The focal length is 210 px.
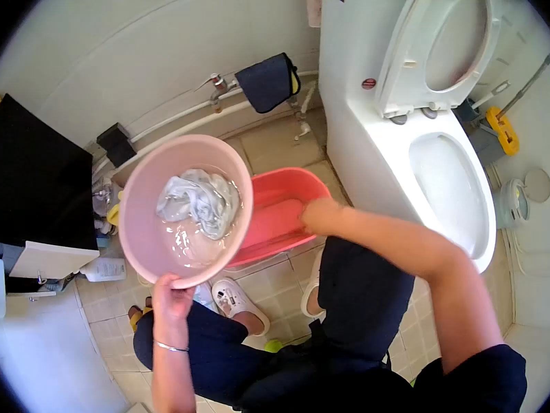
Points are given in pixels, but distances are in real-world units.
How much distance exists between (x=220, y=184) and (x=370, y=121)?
0.378 metres

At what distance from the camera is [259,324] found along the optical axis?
609mm

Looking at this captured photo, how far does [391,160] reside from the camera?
0.399 m

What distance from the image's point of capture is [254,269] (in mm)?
722

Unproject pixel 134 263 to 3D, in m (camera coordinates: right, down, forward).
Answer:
(-0.287, 0.113, 0.347)

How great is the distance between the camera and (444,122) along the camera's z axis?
1.398 ft

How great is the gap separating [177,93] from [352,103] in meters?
0.483

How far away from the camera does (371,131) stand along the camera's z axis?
0.418 metres

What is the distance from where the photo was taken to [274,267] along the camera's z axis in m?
0.735

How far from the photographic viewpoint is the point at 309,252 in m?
0.747

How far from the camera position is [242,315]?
59.6cm

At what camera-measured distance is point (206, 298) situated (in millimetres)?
671

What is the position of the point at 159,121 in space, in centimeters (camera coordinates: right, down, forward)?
(-35.9, -26.2, 54.4)

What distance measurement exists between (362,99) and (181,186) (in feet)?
1.566

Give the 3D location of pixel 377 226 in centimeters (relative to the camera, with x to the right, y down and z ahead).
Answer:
(16.1, 3.1, 30.5)
